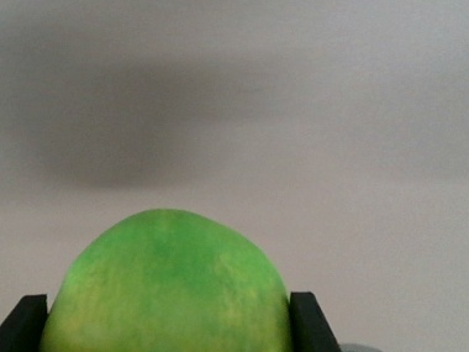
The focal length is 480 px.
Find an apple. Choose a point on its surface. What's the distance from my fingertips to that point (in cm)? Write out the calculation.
Where the fingertips would meet: at (169, 306), depth ≈ 16.4 cm
Apple: at (168, 327), depth ≈ 12.6 cm
Ahead = object depth - fingertip depth = 12.6 - 16.4 = -3.8 cm
Right of the fingertips ≈ 0.2 cm
Down from the fingertips ≈ -0.8 cm
Total distance = √(ahead² + right² + down²) = √((-3.8)² + 0.2² + (-0.8)²) = 3.9 cm
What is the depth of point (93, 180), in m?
0.337
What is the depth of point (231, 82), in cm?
29.0
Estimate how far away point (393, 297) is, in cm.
38.5
